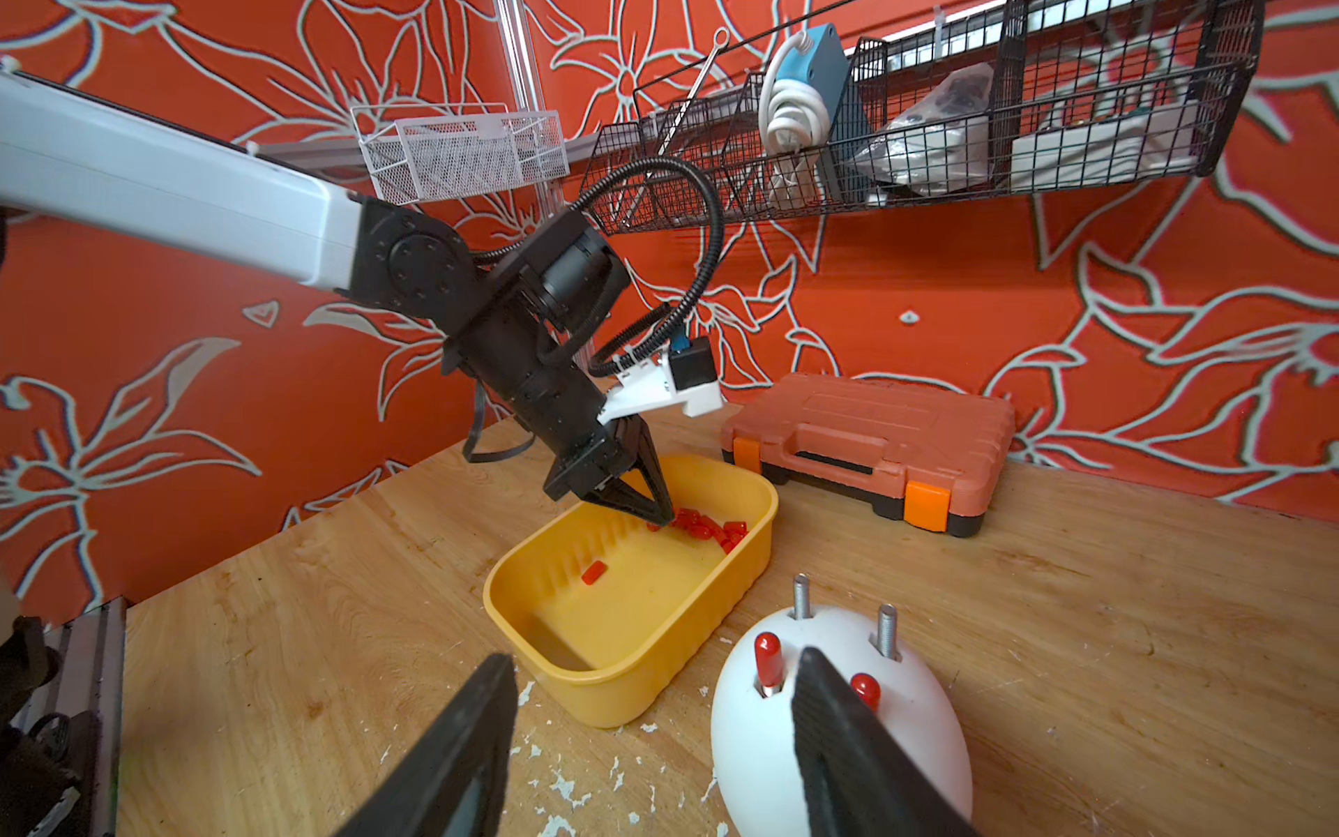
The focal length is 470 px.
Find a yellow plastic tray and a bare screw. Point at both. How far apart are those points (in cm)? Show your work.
Yellow plastic tray: at (602, 640), depth ≈ 39.0 cm
Bare screw: at (890, 652), depth ≈ 21.5 cm
Difference across the image ≈ 17.0 cm
Depth difference = 39.0 - 21.5 = 17.5 cm
Total distance = √(difference across the image² + depth difference²) = √(17.0² + 17.5²) = 24.4 cm
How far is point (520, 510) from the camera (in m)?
0.586
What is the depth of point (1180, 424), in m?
0.444
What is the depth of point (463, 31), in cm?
76.1
